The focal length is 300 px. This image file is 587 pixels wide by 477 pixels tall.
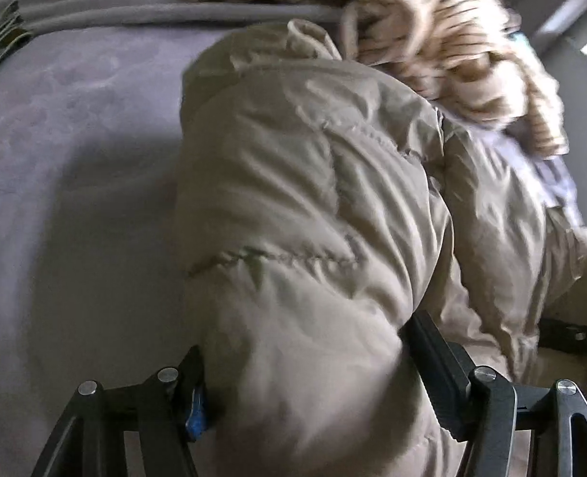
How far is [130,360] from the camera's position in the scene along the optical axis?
6.58 inches

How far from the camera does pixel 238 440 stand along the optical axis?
0.221 ft

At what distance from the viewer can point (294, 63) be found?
124 mm

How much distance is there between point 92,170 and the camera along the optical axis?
208 millimetres

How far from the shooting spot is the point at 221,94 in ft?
0.401

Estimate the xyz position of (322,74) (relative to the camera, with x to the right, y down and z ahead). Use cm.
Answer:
(1.2, -7.7, 12.1)

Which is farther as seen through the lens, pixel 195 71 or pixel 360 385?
pixel 195 71

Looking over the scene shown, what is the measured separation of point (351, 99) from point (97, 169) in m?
0.218

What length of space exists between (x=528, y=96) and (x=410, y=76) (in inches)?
10.62

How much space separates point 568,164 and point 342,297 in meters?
1.196

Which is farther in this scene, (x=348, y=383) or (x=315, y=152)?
(x=315, y=152)

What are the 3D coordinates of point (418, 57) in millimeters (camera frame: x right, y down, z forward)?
(194, -295, 377)

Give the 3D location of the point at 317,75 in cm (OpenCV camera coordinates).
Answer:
(0.9, -7.5, 12.0)

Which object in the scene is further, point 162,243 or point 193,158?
point 162,243

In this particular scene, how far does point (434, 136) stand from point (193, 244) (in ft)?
0.424

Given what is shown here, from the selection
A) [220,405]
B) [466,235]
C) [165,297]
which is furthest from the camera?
[165,297]

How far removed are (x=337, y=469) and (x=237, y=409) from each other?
1.36 inches

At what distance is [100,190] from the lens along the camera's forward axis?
8.06 inches

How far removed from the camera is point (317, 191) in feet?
0.323

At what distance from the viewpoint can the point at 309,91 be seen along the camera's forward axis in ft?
0.378

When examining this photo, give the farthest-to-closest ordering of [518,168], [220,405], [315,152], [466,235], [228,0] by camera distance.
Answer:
[518,168], [228,0], [466,235], [315,152], [220,405]

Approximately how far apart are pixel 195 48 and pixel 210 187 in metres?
0.326

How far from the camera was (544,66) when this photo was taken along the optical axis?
2.407 feet
